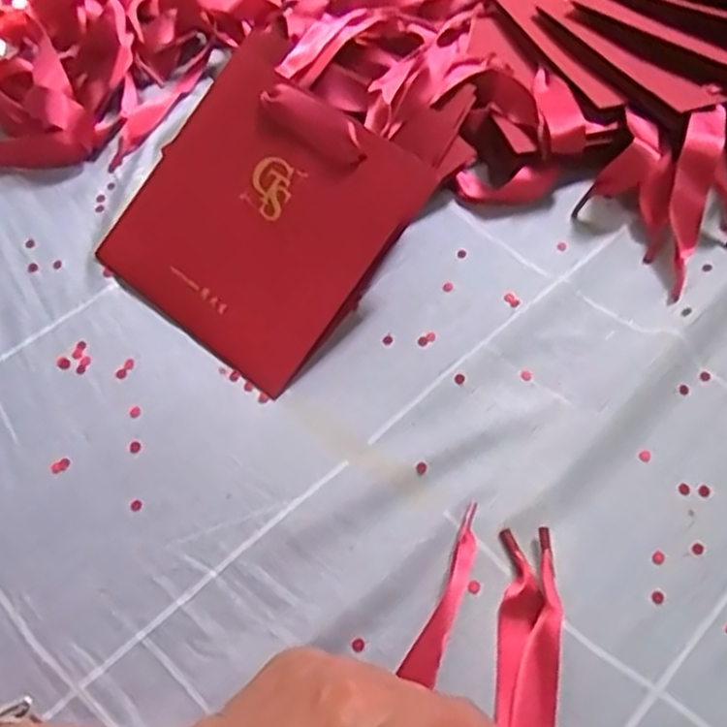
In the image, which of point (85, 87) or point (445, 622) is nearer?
point (445, 622)

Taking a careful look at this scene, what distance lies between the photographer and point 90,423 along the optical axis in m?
0.355

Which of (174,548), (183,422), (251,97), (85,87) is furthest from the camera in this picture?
(85,87)

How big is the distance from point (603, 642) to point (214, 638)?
0.163 m

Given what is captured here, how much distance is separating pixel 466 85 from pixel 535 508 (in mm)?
244

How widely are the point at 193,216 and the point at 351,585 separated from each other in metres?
0.208

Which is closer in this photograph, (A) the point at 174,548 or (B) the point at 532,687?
(B) the point at 532,687

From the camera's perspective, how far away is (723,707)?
29.4cm

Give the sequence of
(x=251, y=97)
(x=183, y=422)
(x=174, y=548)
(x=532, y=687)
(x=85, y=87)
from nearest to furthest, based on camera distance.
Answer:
(x=532, y=687) < (x=174, y=548) < (x=183, y=422) < (x=251, y=97) < (x=85, y=87)

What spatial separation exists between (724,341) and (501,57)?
23.7cm

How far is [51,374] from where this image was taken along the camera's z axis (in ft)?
1.221

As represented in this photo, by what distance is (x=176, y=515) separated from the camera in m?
0.332

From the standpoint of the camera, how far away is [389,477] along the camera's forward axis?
0.341 meters

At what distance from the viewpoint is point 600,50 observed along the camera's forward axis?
1.591ft

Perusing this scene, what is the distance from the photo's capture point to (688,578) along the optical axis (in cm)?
32.2

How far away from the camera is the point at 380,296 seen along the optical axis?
40.4 centimetres

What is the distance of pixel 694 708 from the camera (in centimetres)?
29.3

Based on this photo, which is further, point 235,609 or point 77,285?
point 77,285

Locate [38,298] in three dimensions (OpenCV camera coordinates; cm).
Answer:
(-17.7, -3.6, 39.7)

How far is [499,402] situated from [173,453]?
0.162m

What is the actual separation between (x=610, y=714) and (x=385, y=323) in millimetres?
210

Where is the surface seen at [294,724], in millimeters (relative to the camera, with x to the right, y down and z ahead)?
(-21, 110, 222)

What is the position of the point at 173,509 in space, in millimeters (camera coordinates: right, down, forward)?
(-87, 67, 334)
